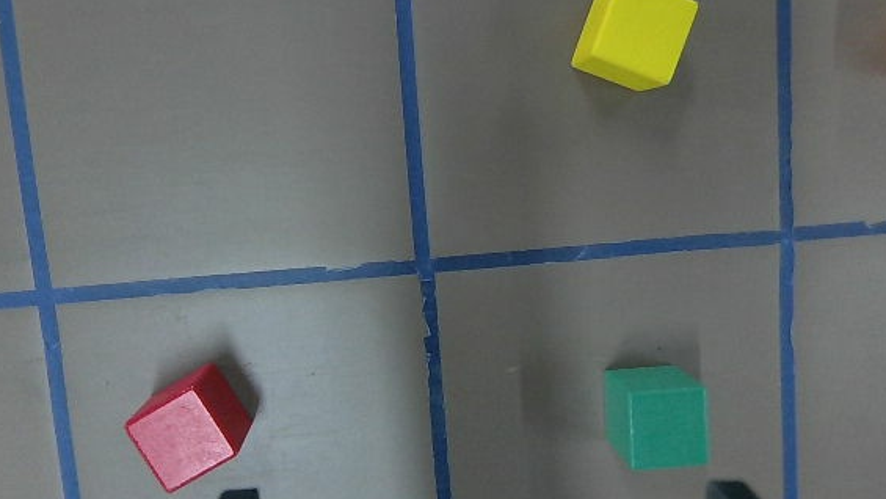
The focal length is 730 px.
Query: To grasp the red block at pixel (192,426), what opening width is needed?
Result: Approx. 6.4 centimeters.
